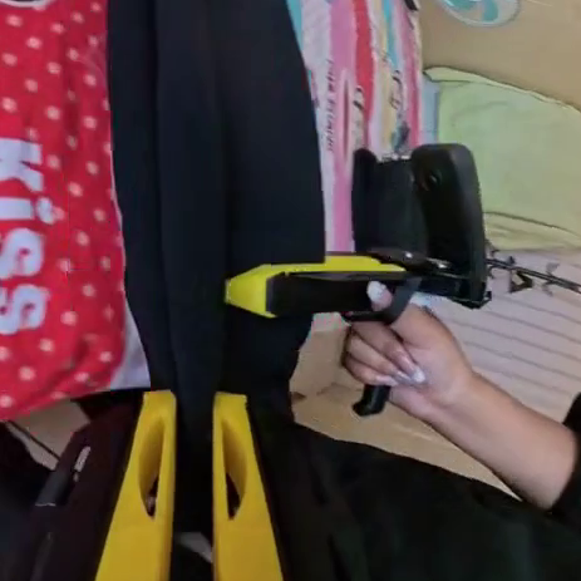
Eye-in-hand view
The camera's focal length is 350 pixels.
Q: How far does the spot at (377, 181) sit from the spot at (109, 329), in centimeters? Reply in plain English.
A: Going straight from the spot at (109, 329) to the spot at (377, 181) covers 59.5 centimeters.
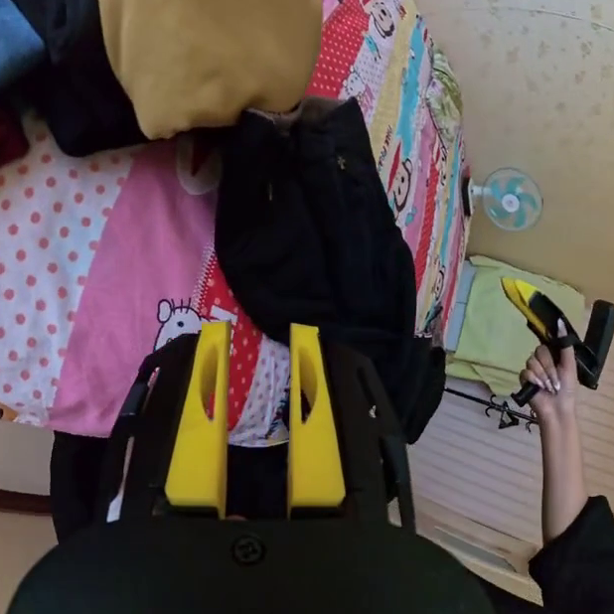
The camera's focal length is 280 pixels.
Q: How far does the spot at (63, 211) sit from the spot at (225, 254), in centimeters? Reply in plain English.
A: Going straight from the spot at (225, 254) to the spot at (63, 211) covers 17.4 centimeters.
